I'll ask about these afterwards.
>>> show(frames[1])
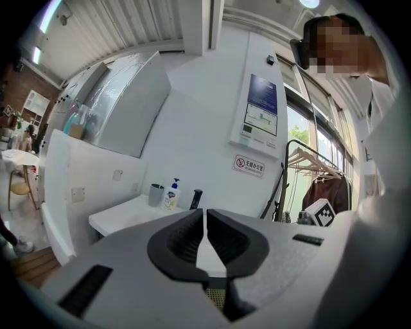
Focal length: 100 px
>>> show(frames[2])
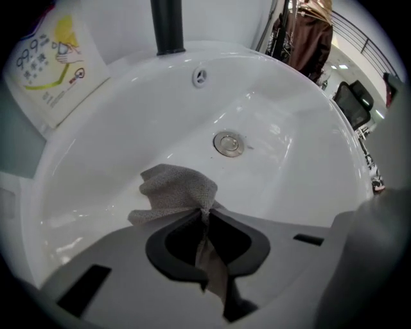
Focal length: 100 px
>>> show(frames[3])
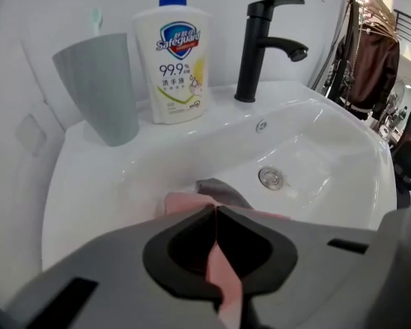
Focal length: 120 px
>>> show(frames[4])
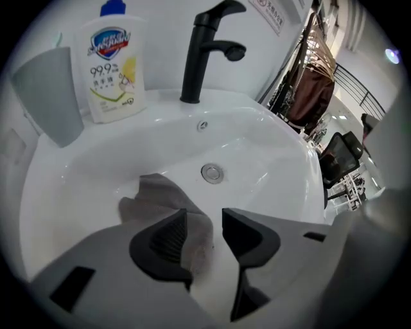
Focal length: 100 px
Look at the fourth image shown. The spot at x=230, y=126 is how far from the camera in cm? about 26.2 centimetres
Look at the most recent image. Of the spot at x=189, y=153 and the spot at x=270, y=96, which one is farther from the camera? the spot at x=270, y=96
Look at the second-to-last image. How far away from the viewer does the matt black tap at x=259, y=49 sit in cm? about 14.1 centimetres
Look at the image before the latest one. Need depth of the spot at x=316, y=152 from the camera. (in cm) about 28.9 centimetres
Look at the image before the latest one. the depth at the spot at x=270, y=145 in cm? about 28.7 centimetres
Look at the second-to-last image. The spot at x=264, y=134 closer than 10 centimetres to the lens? no
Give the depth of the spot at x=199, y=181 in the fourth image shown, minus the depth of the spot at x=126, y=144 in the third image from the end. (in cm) 12.6 centimetres
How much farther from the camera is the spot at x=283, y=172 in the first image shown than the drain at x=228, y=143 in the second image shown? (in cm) 43.2 centimetres
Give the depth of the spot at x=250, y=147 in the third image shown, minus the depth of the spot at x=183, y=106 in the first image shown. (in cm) -47.3 centimetres
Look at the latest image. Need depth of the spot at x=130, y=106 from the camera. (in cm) about 10.7 centimetres
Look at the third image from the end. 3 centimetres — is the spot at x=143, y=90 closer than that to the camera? no
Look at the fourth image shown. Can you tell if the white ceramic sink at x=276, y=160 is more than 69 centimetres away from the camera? no
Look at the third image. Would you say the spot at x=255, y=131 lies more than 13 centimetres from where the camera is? yes
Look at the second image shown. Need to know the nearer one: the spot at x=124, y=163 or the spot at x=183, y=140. the spot at x=124, y=163
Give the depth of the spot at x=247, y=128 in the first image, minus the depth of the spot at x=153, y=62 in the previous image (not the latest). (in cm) 57.3 centimetres
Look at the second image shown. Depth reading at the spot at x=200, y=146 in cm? about 17.1 centimetres
